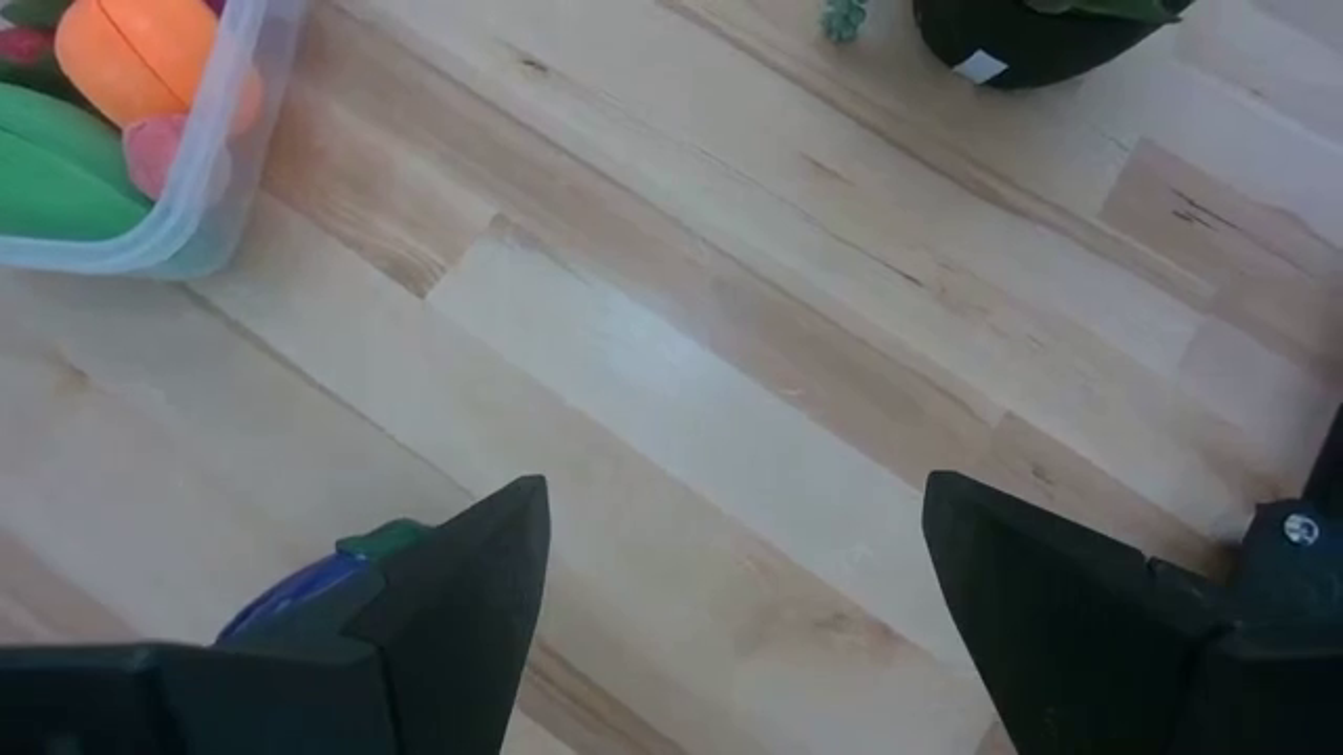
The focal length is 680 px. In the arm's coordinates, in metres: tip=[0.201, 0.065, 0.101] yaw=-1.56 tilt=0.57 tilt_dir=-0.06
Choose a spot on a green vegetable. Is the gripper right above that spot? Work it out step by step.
Green vegetable: at (72, 200)
Going straight down, the gripper lands at: (689, 515)
Gap right in the image: about -0.190 m
Gap up in the image: about 0.092 m
Image right, in the arm's axes = (cos(yaw), sin(yaw)) = (cos(-1.56), sin(-1.56)) = (0.011, -1.000)
Image up, in the arm's axes = (-sin(yaw), cos(yaw)) = (1.000, 0.011)
Move = gap right * image right + gap up * image up = -0.190 * (0.011, -1.000) + 0.092 * (1.000, 0.011) = (0.090, 0.191) m
Target = tip + move = (0.201, 0.065) + (0.090, 0.191) = (0.291, 0.256) m
Distance to move = sqrt(0.090^2 + 0.191^2) = 0.211 m
Lined up (within 0.02 m)? 0.211 >= 0.02, so no
